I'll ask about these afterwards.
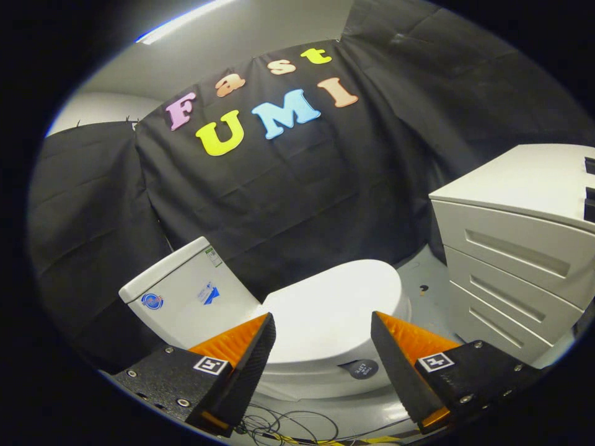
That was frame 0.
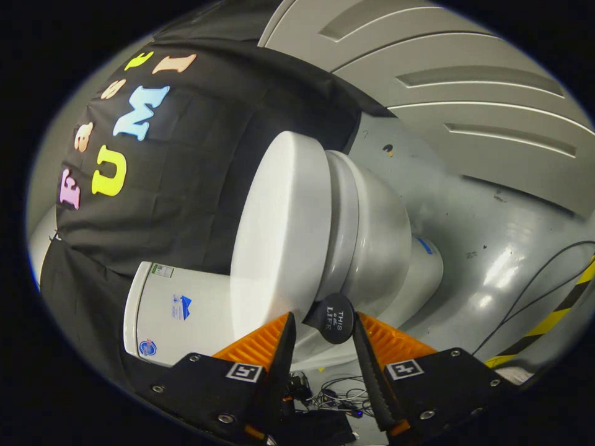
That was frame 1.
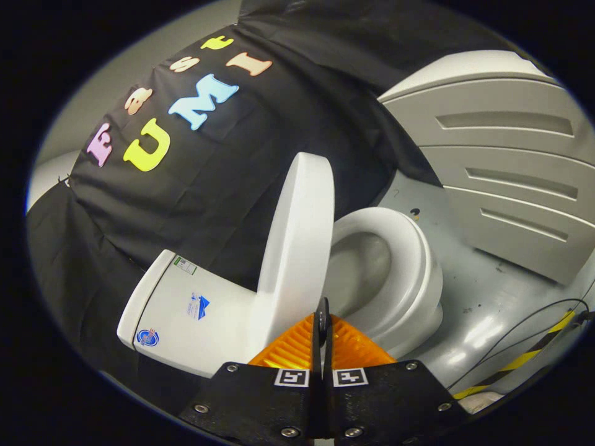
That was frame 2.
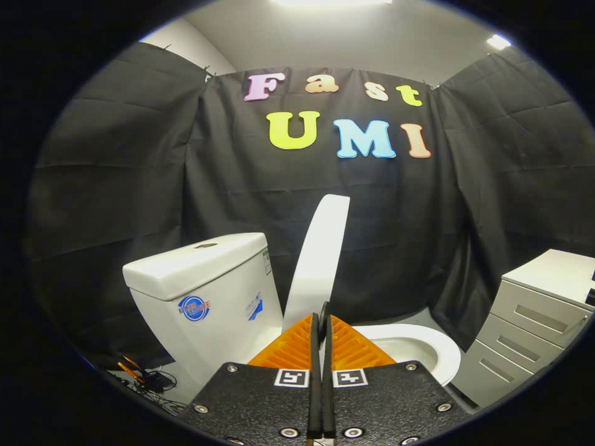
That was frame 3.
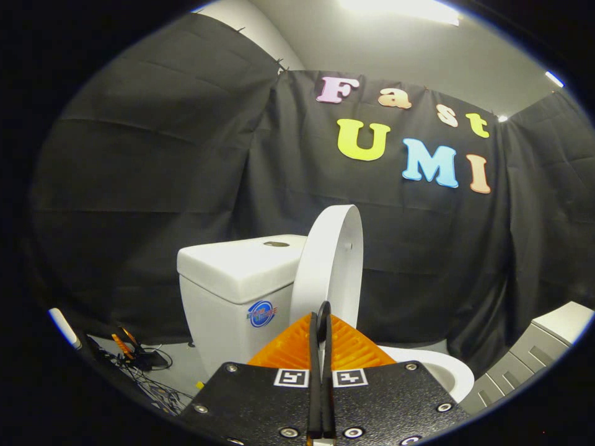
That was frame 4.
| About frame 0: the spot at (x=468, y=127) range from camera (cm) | 51.2 |
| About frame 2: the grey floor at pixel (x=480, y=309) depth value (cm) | 33.7 |
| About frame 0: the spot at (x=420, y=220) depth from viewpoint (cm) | 109.2 |
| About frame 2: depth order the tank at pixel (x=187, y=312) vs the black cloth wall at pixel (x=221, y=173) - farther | black cloth wall |
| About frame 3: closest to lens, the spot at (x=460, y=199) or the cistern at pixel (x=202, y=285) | cistern at pixel (x=202, y=285) |
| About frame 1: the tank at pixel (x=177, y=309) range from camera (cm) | 37.3 |
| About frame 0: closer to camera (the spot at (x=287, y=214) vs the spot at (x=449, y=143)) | spot at (x=449, y=143) |
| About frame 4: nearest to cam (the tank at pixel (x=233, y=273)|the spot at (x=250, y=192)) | tank at pixel (x=233, y=273) |
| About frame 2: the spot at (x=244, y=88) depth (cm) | 85.5 |
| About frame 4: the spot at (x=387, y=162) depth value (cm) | 103.5 |
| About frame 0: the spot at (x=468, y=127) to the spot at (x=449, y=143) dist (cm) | 15.5 |
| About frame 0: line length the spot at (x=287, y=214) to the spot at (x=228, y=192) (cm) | 38.6 |
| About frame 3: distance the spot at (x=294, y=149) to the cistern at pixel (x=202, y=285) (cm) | 104.9 |
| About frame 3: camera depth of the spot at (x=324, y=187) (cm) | 108.2 |
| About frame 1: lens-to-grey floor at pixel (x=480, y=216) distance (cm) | 35.3 |
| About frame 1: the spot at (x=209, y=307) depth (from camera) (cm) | 42.4 |
